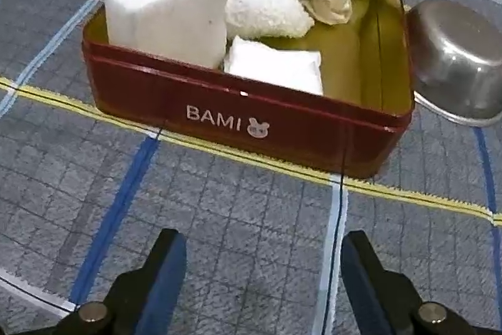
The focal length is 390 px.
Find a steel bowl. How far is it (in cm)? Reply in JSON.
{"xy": [462, 66], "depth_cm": 24.4}
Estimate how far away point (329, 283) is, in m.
0.168
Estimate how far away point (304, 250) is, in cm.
17.7
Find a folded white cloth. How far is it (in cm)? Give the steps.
Location: (276, 64)
Edges: (228, 53), (320, 74)
Apparent size = √((320 − 228)² + (74 − 53)²) = 94 px
True size ≈ 5.7 cm
Distance from the camera = focal length × true size / apparent size = 390 × 5.7 / 94 = 23.6 cm
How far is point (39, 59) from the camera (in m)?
0.228
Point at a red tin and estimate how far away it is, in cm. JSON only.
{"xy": [243, 120], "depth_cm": 19.0}
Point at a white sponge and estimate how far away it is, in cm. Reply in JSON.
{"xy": [168, 12], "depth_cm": 17.8}
